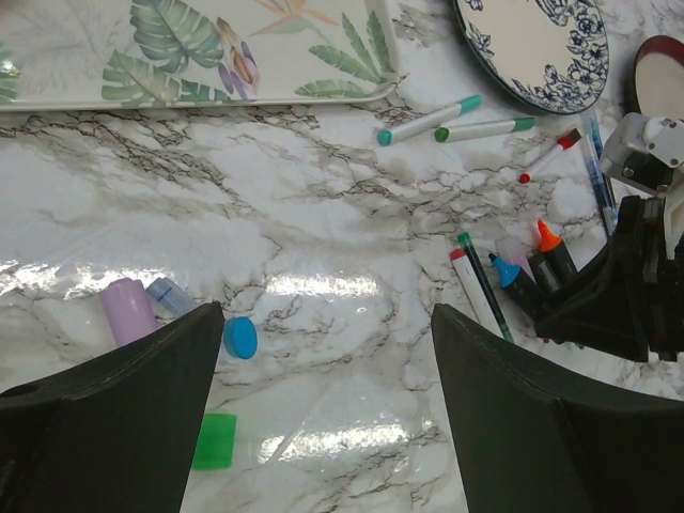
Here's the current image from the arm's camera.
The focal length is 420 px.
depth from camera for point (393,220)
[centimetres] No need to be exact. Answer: 34 cm
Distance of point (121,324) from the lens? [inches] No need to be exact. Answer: 9 in
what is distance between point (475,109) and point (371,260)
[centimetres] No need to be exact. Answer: 19 cm
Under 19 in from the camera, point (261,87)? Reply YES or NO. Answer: YES
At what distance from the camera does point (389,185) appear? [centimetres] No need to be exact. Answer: 35 cm
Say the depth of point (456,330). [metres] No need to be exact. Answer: 0.12 m
